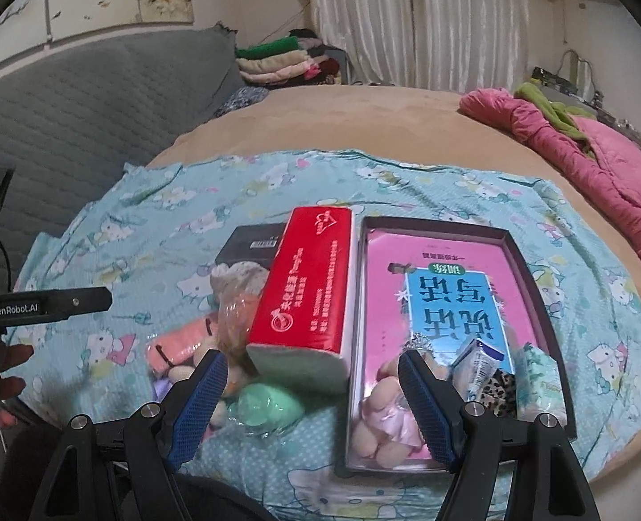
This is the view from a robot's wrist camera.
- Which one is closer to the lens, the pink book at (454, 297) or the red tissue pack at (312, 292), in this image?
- The red tissue pack
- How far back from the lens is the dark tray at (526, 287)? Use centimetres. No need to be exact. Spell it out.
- Twenty-eight centimetres
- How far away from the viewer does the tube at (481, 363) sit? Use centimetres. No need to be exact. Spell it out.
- Eighteen centimetres
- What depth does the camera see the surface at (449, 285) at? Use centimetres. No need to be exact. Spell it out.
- Thirty-one centimetres
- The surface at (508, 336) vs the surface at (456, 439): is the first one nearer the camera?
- Nope
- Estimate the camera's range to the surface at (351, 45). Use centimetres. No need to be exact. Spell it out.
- Two hundred six centimetres
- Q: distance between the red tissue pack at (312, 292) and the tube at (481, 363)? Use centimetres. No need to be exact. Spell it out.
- Fifteen centimetres
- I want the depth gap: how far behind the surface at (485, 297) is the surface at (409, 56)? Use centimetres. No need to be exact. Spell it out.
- One hundred seventy-six centimetres
